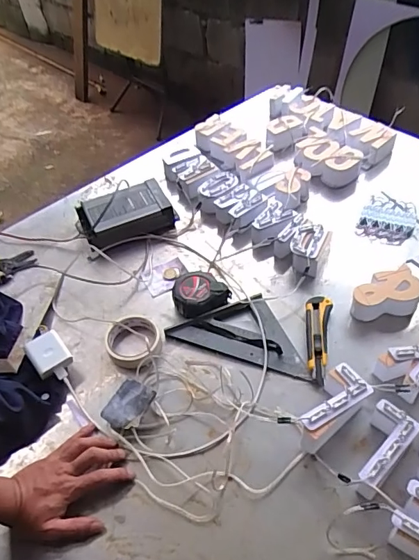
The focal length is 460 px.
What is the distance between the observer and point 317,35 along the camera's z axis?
188.5 centimetres

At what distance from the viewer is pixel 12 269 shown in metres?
0.900

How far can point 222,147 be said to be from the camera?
1.110 m

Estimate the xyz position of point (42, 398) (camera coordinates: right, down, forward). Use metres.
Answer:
(-0.252, 0.179, 0.684)

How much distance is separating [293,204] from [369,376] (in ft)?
1.277

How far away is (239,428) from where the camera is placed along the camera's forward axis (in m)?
0.652

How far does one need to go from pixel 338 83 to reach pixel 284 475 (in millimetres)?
1679

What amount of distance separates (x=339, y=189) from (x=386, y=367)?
19.14 inches

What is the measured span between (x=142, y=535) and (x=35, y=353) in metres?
0.310

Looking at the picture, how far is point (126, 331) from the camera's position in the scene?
29.86 inches

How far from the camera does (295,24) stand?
85.67 inches

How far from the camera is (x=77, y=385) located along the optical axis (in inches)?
28.72

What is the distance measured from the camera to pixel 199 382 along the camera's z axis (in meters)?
0.701

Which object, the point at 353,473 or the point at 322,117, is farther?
the point at 322,117

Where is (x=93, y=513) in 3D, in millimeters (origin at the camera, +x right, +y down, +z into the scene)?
(-150, 302, 584)

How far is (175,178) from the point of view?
3.332 ft

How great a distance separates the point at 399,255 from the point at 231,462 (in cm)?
49.8

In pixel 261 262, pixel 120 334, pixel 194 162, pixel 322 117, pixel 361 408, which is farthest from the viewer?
pixel 322 117

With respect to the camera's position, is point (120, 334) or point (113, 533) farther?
point (120, 334)

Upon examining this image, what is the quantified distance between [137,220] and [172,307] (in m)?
0.217

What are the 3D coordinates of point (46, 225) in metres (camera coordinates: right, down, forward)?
(-0.353, -0.117, 0.999)

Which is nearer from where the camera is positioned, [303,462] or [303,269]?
[303,462]

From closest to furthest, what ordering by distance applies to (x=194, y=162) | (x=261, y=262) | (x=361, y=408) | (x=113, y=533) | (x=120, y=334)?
(x=113, y=533), (x=361, y=408), (x=120, y=334), (x=261, y=262), (x=194, y=162)
